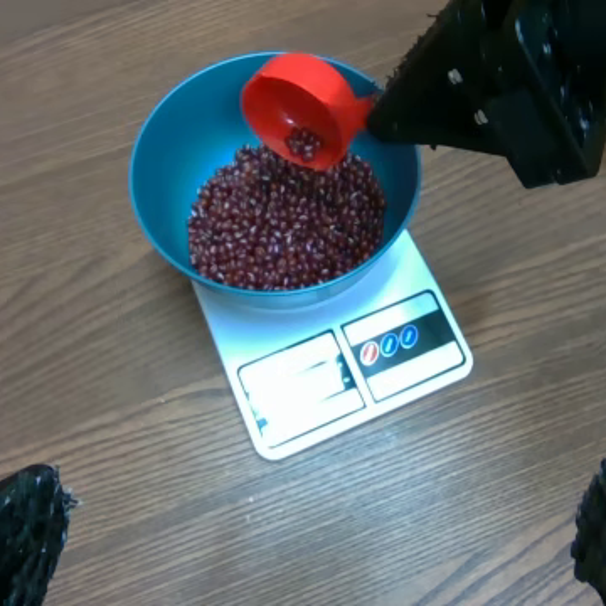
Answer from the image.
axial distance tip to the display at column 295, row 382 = 222 mm.
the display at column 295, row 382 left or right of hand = Left.
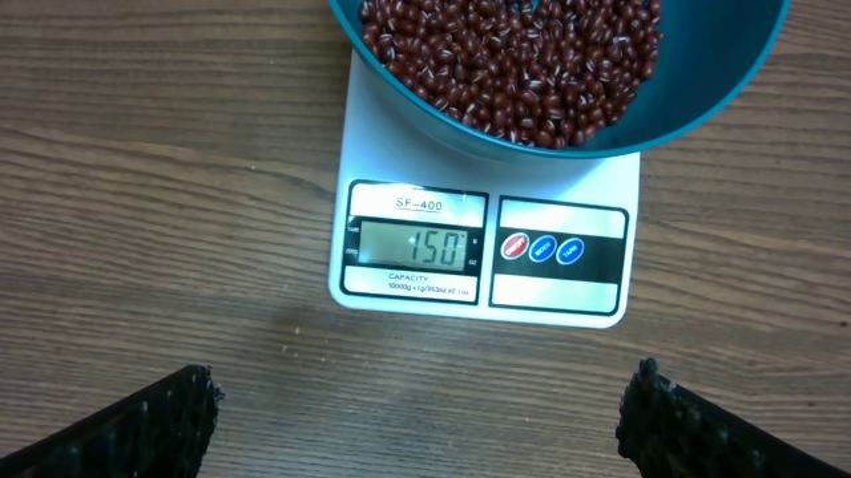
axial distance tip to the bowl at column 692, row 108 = 85 mm.
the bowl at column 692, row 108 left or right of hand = Right.
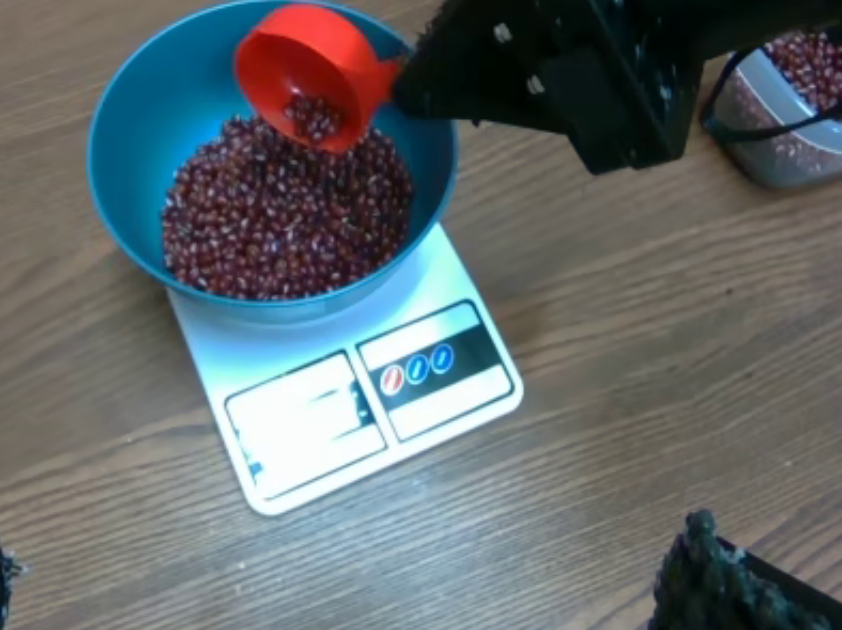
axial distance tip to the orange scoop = 230 mm.
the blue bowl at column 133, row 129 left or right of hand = Left.
